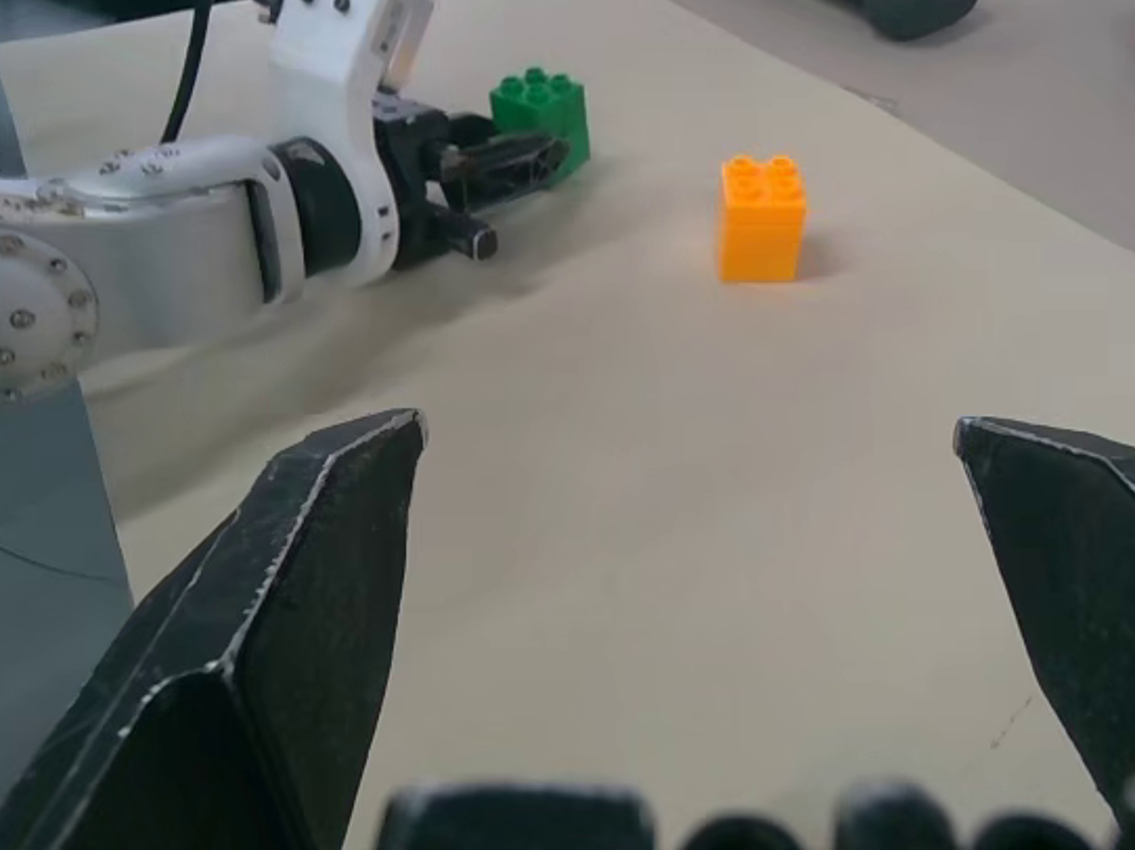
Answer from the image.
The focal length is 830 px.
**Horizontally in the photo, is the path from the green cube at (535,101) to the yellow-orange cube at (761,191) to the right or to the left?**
Right

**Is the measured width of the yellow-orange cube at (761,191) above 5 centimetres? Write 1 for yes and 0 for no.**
0

